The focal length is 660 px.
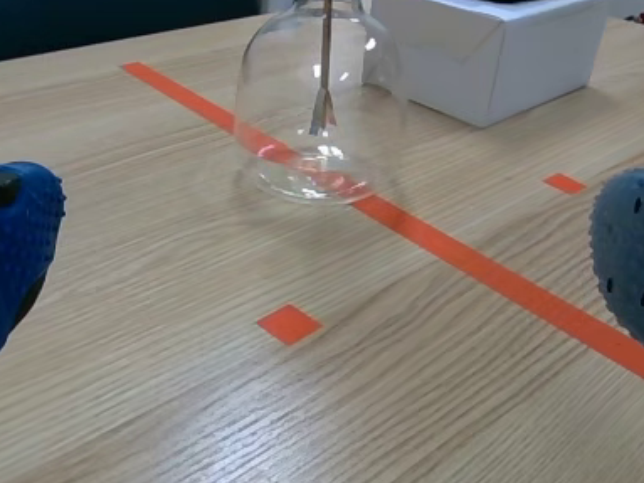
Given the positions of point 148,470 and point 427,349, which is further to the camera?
point 427,349

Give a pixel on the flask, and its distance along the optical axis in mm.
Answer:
(318,63), 326 mm

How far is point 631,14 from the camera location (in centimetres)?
251.6

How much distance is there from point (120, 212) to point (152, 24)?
38.2cm

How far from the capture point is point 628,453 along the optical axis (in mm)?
234

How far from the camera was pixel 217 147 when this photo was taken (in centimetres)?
40.5

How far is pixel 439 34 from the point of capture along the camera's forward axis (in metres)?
0.457

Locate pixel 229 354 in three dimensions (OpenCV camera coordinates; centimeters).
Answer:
(-3.6, 4.3, 25.6)

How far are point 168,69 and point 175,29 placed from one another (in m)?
0.171

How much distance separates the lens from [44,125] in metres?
0.414

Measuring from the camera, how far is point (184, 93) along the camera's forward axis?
478 mm

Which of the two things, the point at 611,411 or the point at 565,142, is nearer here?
the point at 611,411

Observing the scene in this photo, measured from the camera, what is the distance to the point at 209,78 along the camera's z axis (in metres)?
0.509

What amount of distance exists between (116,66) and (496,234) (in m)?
0.336

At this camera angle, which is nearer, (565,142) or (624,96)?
(565,142)

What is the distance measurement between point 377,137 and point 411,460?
0.179 meters

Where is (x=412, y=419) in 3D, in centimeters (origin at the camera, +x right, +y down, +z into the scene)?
(3.1, 6.2, 23.7)

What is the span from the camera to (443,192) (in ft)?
1.243
